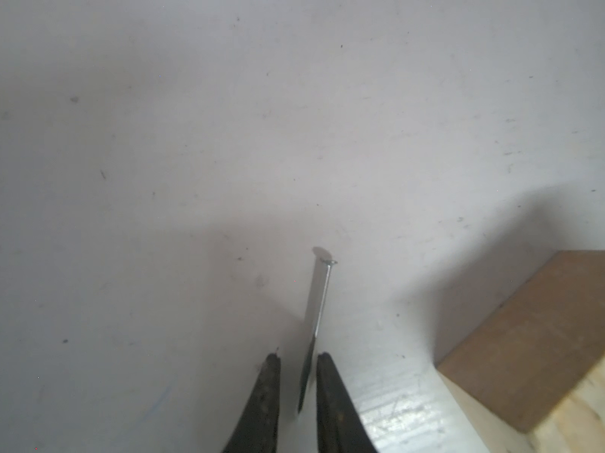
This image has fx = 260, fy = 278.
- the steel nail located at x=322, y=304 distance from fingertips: 2.3 cm
